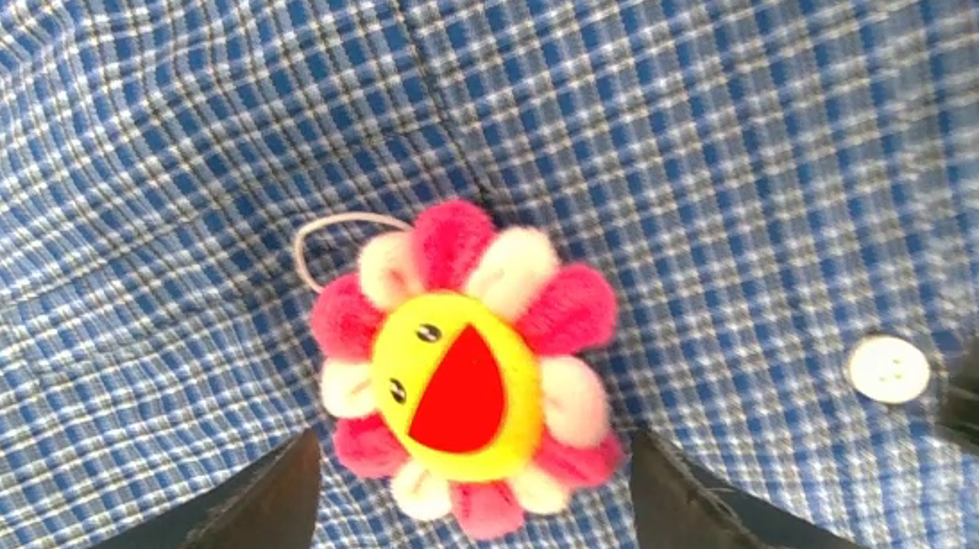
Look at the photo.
I'd like the distance from the camera to the brooch @ (466, 380). Roughly is fine. Answer in a sentence.
=> The brooch @ (466, 380) has a depth from the camera of 5 inches.
I need to line up with the garment @ (745, 124). How far sideways? Roughly is fine. Answer in a sentence.
=> With respect to the gripper tips, the lateral displacement of the garment @ (745, 124) is 2 inches right.
How far must you still advance to be level with the garment @ (745, 124)? Roughly is fine. Answer in a sentence.
=> The approach-axis offset between the TCP and the garment @ (745, 124) is 1 inch.
